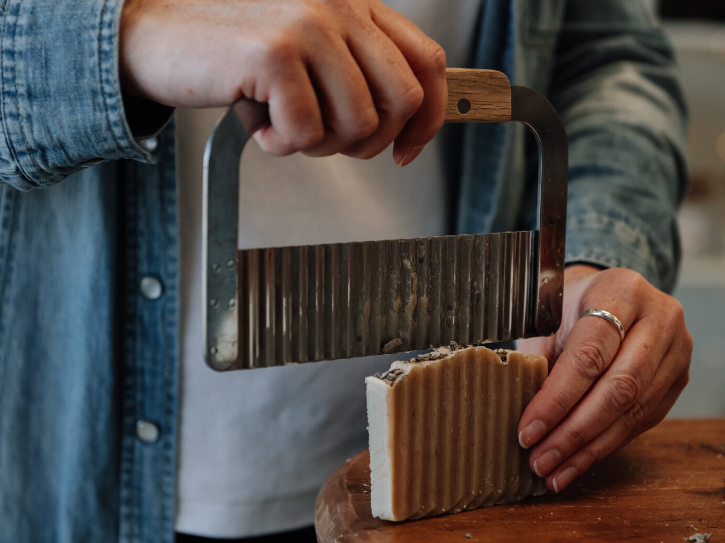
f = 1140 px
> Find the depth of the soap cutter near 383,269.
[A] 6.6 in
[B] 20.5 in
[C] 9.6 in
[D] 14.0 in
B
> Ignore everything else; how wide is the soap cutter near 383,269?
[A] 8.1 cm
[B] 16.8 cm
B
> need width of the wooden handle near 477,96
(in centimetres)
2.4 cm.
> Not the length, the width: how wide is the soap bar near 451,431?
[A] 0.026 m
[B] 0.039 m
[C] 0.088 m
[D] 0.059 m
C
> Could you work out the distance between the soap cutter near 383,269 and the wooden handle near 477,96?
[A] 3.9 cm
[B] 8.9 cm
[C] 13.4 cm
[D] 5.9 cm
B
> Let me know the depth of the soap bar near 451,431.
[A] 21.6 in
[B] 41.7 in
A
